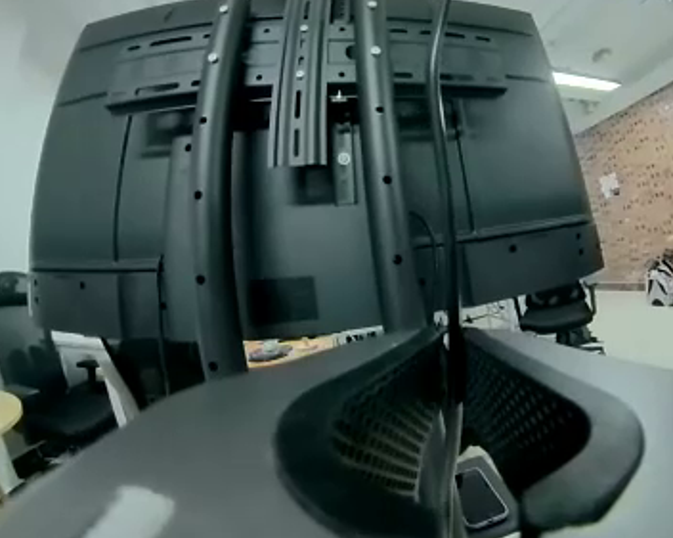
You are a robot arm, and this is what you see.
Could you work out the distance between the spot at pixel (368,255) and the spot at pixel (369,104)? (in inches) Just about 7.9 in.
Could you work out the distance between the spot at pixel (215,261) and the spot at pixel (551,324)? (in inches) Just about 74.9 in.
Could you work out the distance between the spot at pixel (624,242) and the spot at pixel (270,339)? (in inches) Just about 173.0 in.
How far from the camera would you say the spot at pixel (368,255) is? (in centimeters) 40.9 cm.
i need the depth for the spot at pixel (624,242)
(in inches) Roughly 102.5 in.
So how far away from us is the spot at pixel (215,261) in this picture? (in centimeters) Approximately 33.1 cm.
